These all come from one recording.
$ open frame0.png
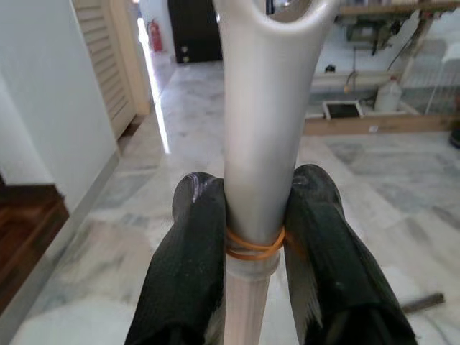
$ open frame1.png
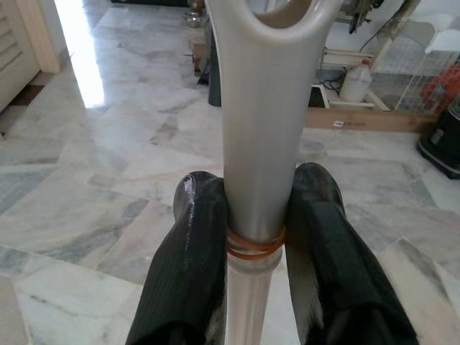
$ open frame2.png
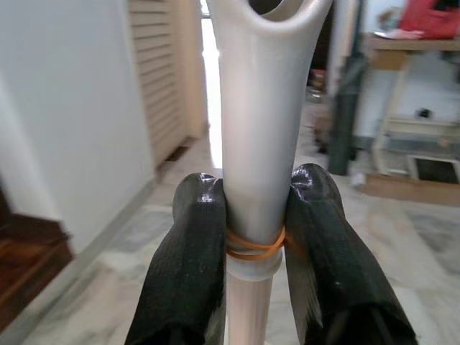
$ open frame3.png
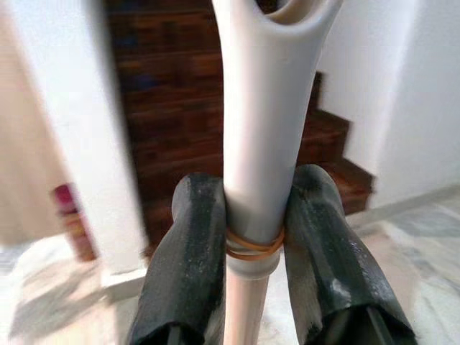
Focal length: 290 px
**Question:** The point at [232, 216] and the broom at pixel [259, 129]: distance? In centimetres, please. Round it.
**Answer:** about 3 cm

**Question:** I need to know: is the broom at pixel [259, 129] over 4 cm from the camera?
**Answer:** yes

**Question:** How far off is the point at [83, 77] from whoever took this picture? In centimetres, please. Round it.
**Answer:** about 65 cm

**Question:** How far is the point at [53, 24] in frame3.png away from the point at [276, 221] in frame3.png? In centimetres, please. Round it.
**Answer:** about 70 cm

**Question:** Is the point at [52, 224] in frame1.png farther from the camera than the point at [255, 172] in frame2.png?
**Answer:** yes

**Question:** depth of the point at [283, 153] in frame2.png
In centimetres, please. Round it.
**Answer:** about 8 cm

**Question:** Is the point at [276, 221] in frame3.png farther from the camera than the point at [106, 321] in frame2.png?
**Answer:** no

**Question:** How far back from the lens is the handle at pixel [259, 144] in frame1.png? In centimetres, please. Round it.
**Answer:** about 7 cm

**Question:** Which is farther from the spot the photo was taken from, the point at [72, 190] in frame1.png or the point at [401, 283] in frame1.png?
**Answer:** the point at [72, 190] in frame1.png

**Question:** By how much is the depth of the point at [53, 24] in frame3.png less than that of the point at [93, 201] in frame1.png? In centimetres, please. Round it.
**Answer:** 45 cm

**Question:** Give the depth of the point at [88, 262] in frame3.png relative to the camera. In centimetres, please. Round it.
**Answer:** about 112 cm

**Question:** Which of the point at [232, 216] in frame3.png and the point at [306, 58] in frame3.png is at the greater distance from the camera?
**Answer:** the point at [232, 216] in frame3.png

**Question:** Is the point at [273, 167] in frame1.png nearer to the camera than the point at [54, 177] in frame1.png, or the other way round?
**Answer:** the point at [273, 167] in frame1.png

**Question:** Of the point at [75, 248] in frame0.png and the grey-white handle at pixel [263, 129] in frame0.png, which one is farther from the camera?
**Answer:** the point at [75, 248] in frame0.png

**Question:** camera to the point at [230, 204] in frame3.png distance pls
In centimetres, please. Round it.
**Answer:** about 9 cm

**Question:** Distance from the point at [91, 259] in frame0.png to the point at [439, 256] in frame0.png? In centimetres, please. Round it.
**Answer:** about 126 cm

